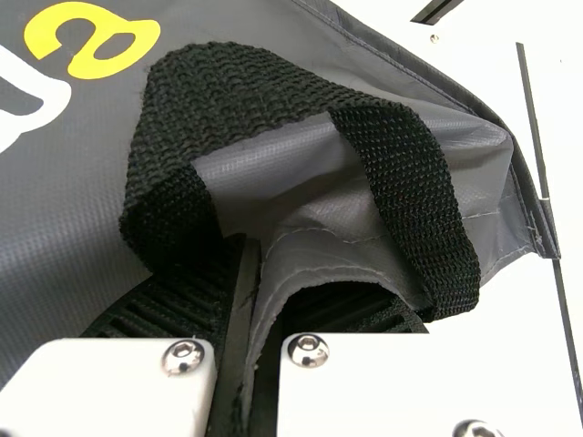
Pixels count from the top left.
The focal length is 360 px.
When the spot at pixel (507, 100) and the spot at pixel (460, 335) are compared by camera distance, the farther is the spot at pixel (507, 100).
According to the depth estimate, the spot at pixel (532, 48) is 52.4 centimetres from the camera.
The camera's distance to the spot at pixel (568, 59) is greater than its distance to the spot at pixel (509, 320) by 11.3 centimetres.
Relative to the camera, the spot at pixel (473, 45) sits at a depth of 47.6 centimetres.
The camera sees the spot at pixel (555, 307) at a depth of 47.6 centimetres.
